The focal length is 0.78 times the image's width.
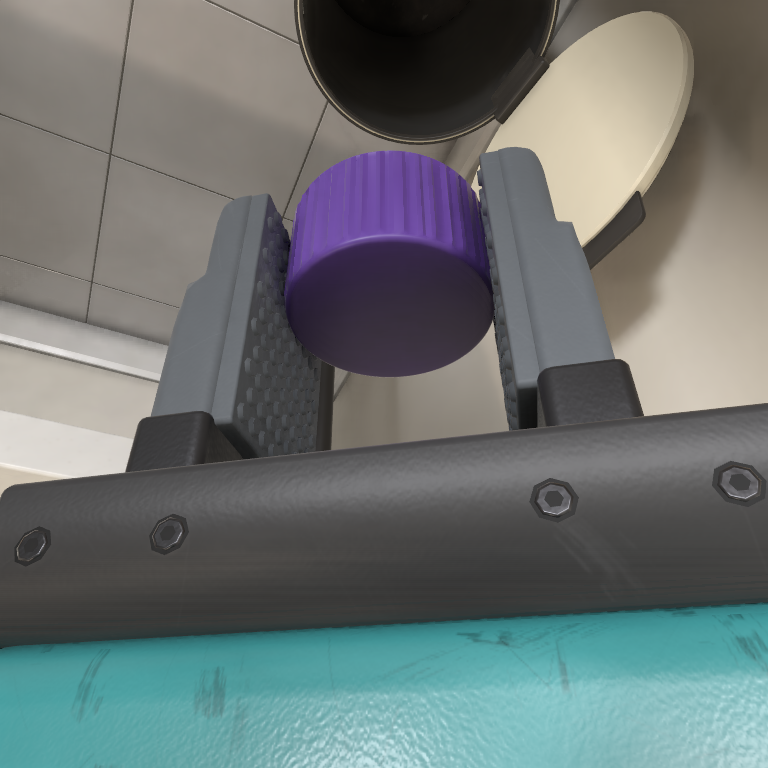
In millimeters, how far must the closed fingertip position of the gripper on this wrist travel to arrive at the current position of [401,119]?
616

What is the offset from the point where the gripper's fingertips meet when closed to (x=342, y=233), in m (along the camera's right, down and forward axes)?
(-0.008, 0.004, -0.027)

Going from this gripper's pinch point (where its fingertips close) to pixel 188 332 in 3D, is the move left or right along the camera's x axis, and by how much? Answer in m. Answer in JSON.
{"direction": "left", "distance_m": 0.033}

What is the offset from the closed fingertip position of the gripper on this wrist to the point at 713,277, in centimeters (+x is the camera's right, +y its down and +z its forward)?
(24.9, -5.2, 33.1)

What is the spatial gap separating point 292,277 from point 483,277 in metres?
0.03

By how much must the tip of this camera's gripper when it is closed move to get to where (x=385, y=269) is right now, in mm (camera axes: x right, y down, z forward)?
(-1, 9, -24)

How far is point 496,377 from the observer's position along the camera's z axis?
0.72 metres

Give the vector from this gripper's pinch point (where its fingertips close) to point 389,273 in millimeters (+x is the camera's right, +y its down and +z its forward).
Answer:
(0, 10, -23)

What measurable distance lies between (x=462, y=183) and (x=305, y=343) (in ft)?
0.14

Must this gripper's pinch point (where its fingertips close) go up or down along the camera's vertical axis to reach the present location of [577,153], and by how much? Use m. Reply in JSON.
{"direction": "up", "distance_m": 0.163}

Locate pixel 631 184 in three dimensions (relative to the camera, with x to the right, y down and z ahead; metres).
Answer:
(0.178, -0.143, 0.434)

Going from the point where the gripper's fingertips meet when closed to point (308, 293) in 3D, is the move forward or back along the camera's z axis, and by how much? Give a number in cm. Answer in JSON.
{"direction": "back", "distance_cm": 1.9}

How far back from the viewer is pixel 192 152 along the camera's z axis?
1.01 meters

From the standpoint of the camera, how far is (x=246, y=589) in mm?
64

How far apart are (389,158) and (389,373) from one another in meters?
0.04

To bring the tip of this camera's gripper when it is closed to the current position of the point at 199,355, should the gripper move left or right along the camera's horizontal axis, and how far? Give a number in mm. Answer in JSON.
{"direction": "left", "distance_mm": 30}

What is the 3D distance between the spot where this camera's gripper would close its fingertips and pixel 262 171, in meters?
0.99

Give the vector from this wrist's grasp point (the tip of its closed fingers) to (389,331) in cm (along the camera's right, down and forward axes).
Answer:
(0.0, 1.9, -1.1)

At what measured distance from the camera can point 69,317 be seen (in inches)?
49.39

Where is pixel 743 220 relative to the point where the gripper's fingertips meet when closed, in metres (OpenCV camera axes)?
(0.265, -0.092, 0.320)
